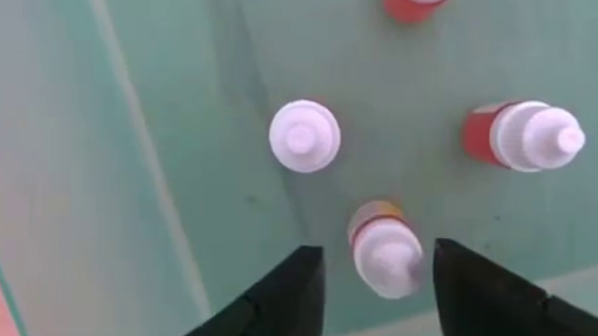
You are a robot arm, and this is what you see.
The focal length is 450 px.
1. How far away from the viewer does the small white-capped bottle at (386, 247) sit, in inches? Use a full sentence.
The small white-capped bottle at (386, 247) appears at a camera distance of 4.2 inches.
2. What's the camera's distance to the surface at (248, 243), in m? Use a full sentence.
Seen from the camera, the surface at (248, 243) lies at a depth of 0.141 metres.
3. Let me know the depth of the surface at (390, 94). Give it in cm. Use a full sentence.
The surface at (390, 94) lies at roughly 13.2 centimetres from the camera.
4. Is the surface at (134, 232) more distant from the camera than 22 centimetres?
no
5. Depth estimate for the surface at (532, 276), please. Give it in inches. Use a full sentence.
The camera sees the surface at (532, 276) at a depth of 5.3 inches.
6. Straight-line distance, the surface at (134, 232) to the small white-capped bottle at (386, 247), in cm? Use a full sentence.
The distance separating the surface at (134, 232) and the small white-capped bottle at (386, 247) is roughly 8.1 centimetres.
